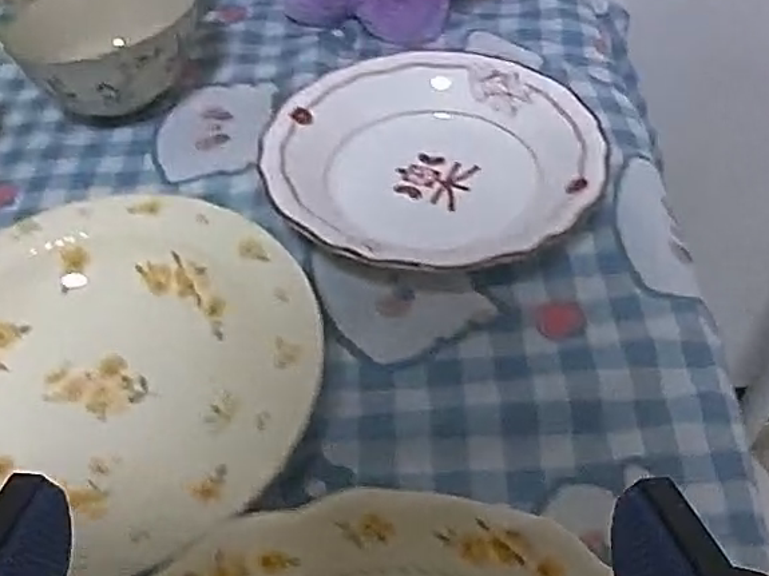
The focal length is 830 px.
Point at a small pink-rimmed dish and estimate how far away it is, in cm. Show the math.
Location: (408, 157)
Edges: (261, 144), (606, 175)
Apparent span = sqrt((606 - 261)^2 + (175 - 144)^2) = 346 px
Physical span: about 17.4 cm
Distance = focal length * physical span / apparent span = 830 * 17.4 / 346 = 41.7 cm
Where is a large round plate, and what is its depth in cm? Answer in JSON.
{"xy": [133, 350], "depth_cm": 36.5}
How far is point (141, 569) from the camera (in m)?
0.261
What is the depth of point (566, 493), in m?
0.303
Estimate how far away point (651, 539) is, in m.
0.098
